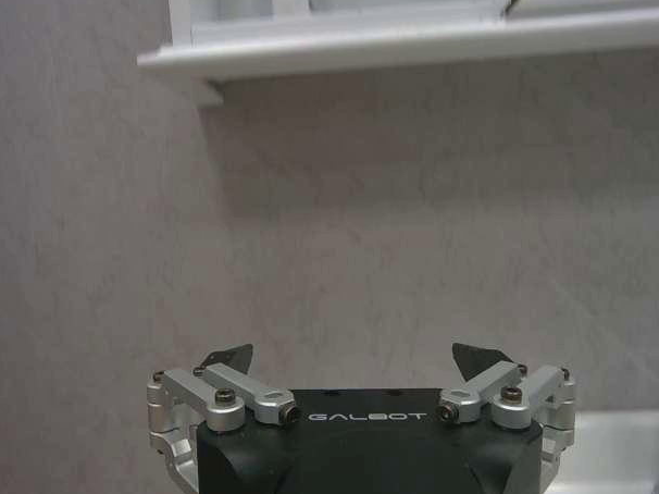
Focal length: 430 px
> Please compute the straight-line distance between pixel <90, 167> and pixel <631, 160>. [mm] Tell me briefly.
Straight-line distance, pixel <90, 167> to pixel <631, 160>: 617mm.
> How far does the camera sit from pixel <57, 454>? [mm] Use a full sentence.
Pixel <57, 454> appears at a camera distance of 563mm.
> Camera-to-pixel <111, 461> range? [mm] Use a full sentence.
The estimated depth of pixel <111, 461> from the camera is 560mm.
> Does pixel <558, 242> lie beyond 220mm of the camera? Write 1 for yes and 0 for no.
1
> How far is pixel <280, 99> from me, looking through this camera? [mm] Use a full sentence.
Looking through the camera, pixel <280, 99> is about 485mm away.
